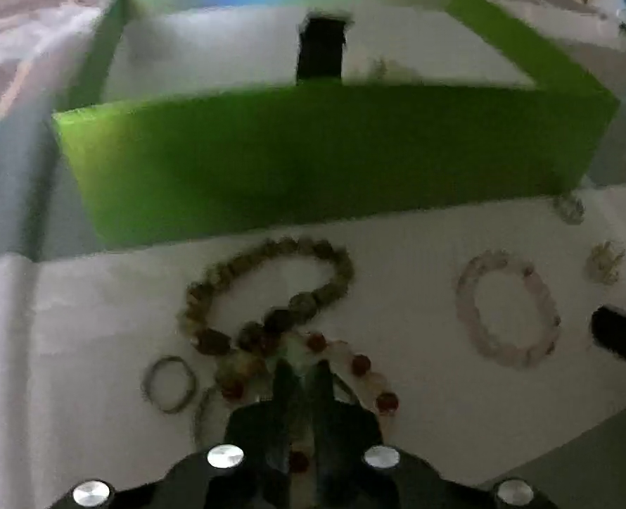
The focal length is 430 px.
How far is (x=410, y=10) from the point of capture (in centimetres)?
32.2

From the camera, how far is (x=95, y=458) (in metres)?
0.125

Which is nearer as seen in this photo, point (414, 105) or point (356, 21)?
point (414, 105)

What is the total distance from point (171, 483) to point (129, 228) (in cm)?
13.2

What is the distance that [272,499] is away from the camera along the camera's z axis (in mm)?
70

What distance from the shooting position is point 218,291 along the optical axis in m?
0.175

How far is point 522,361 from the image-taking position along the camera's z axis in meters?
0.165

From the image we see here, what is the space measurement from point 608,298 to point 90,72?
11.24 inches

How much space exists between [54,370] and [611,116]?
302mm

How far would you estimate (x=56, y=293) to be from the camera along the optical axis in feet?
0.547

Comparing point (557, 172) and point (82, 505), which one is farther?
point (557, 172)

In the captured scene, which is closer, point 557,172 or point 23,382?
point 23,382

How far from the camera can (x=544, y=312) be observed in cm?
18.2

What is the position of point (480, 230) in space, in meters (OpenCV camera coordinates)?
(0.087, -0.013, 0.212)

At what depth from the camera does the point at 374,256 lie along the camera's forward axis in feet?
0.639

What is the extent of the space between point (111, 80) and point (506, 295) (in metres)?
0.244

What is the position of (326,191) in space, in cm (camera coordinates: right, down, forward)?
(0.6, -2.8, 19.0)
